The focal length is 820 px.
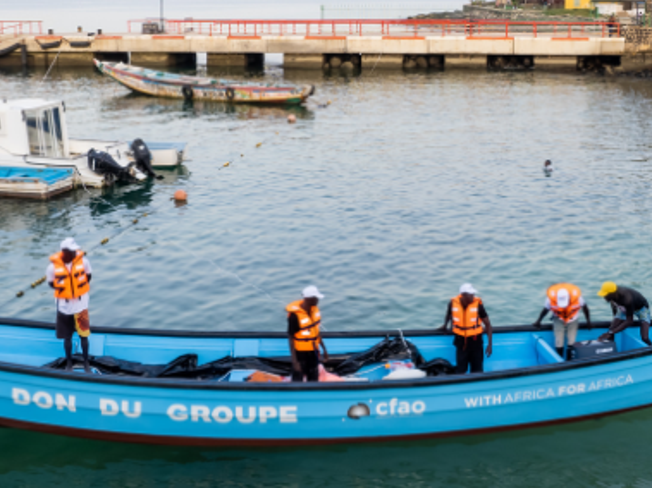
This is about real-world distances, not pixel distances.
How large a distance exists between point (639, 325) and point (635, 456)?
7.03 ft

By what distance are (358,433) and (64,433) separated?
14.5 ft

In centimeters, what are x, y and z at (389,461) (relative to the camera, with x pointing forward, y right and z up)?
(1244, 97, -327)

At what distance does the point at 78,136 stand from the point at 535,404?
30.7 m

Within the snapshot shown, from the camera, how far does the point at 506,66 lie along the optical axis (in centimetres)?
6106

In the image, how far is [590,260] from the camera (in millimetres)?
19925

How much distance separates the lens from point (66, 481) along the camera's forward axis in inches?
478

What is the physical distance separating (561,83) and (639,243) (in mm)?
34519

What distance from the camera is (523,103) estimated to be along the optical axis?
149 ft

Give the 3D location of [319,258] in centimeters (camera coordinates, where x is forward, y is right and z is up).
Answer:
(2088, -16, -36)

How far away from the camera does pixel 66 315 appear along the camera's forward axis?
1276 centimetres

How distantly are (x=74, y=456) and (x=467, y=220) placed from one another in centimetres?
1400

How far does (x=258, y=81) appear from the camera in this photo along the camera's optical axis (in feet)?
191

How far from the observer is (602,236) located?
21.8m

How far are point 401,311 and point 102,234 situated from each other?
10.3 m

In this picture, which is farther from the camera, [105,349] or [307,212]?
[307,212]

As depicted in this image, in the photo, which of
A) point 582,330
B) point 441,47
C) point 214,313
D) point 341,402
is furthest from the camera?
point 441,47

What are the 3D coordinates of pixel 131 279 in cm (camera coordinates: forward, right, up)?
(2002, -468, -84)

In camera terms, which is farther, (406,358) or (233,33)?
(233,33)

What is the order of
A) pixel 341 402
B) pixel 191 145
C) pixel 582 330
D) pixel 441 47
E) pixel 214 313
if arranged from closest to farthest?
pixel 341 402
pixel 582 330
pixel 214 313
pixel 191 145
pixel 441 47

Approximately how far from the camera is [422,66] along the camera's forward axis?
202 feet

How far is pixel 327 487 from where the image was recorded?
11851 millimetres

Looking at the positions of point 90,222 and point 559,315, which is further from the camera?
point 90,222
